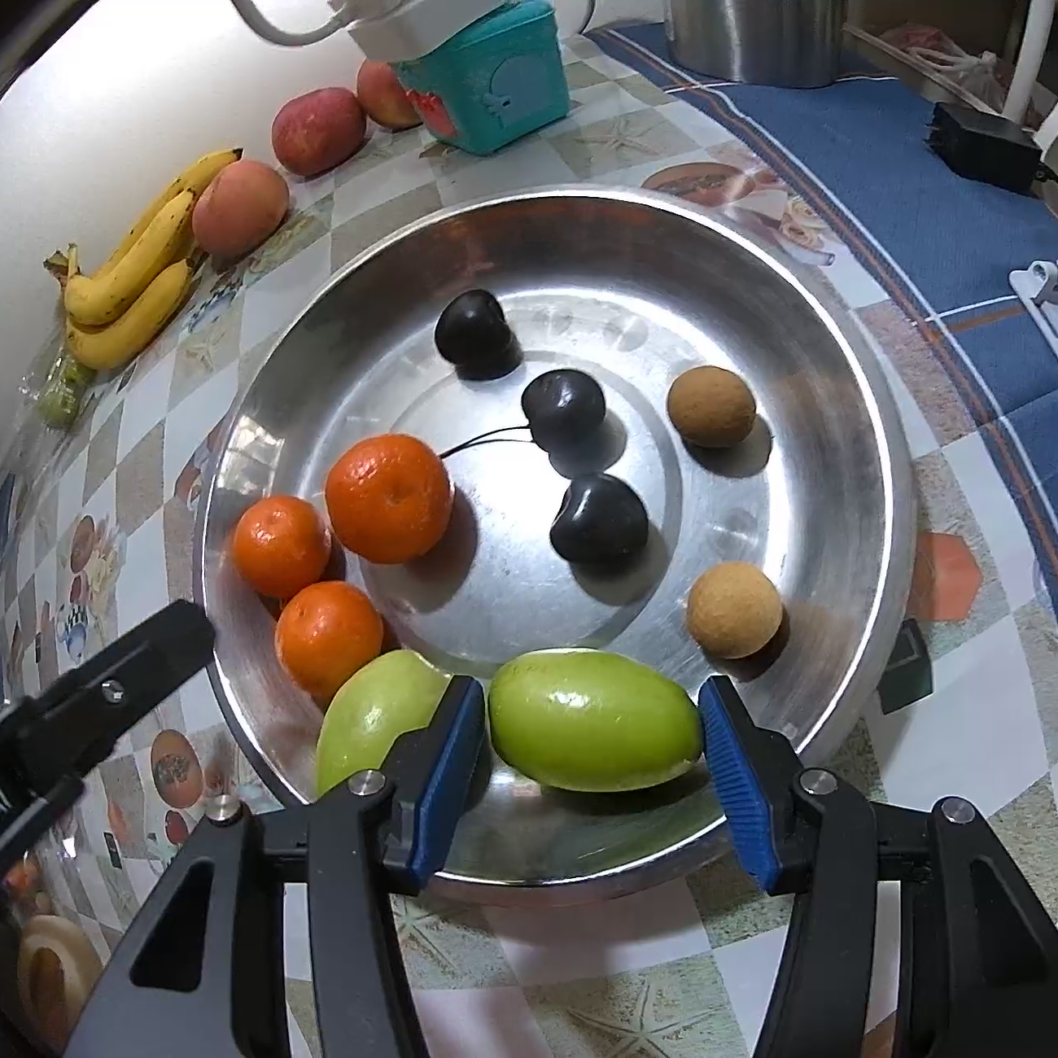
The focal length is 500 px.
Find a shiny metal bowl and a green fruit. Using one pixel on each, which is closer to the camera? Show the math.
Shiny metal bowl: at (631, 288), depth ≈ 16.1 cm
Green fruit: at (591, 721), depth ≈ 10.1 cm
Compare the depths: 10.1 < 16.1
Answer: green fruit
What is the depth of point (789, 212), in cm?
16.5
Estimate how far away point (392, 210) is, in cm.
20.8
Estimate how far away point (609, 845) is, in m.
0.111
